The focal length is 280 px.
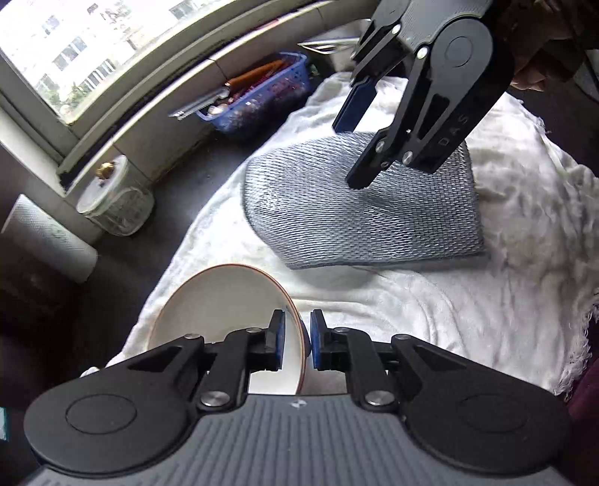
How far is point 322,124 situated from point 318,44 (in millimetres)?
146

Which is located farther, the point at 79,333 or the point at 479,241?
the point at 79,333

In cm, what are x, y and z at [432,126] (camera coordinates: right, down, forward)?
(6.4, -5.8, 11.3)

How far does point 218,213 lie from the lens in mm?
292

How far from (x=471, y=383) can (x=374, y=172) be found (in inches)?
5.42

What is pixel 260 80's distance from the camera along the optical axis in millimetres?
356

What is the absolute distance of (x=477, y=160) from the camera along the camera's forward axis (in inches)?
7.99

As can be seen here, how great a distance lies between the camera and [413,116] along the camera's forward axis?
0.13m

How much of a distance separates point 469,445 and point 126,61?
59.2cm

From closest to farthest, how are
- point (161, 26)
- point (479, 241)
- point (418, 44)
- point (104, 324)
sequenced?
point (418, 44)
point (479, 241)
point (104, 324)
point (161, 26)

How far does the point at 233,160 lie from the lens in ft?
1.12

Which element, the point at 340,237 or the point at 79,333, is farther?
the point at 79,333

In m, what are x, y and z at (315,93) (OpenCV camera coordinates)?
(0.022, -0.205, 0.328)

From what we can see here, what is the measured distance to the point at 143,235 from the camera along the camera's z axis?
0.34 m

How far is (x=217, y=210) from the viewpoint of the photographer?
0.30m

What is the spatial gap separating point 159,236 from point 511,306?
1.214 ft

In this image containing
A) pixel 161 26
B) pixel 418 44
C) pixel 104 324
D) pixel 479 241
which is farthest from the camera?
pixel 161 26

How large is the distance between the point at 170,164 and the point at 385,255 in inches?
14.82

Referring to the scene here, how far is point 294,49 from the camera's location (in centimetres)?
37.8

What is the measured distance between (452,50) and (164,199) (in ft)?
1.25

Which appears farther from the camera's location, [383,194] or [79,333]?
[79,333]

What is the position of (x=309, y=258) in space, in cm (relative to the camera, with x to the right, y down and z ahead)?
(0.8, 0.7, 20.0)

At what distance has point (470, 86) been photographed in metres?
0.09
